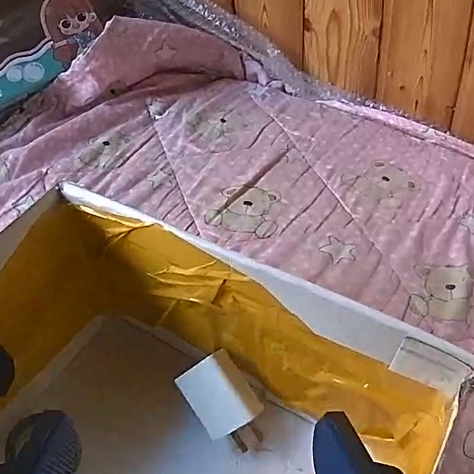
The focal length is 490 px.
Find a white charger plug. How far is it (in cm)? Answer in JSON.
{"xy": [221, 394], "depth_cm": 27.3}
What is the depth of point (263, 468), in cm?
26.3
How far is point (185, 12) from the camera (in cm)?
50.3
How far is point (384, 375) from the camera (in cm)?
19.8
